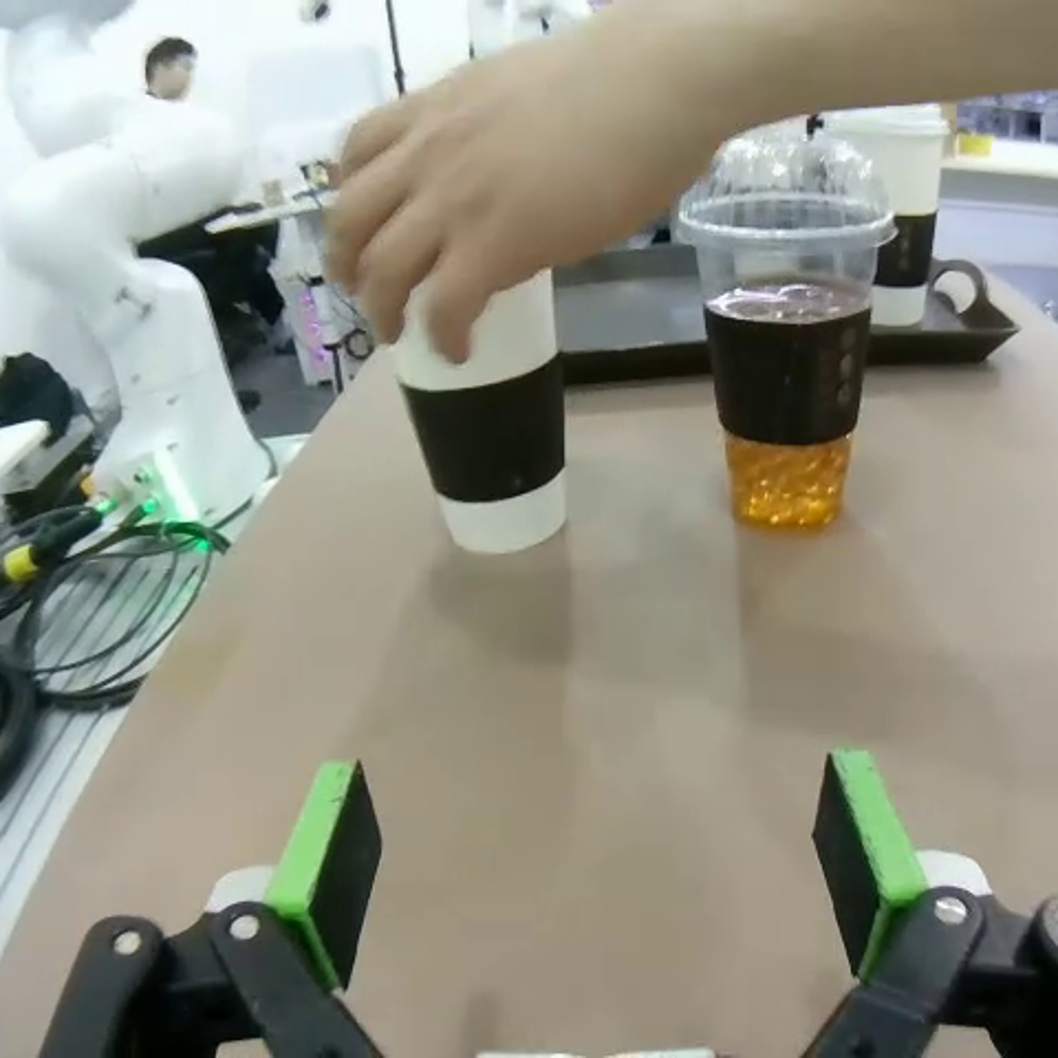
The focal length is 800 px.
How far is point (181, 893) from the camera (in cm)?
23.1
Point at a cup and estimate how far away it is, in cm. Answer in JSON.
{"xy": [488, 413], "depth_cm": 33.7}
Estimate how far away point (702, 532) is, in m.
0.382
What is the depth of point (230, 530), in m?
0.700
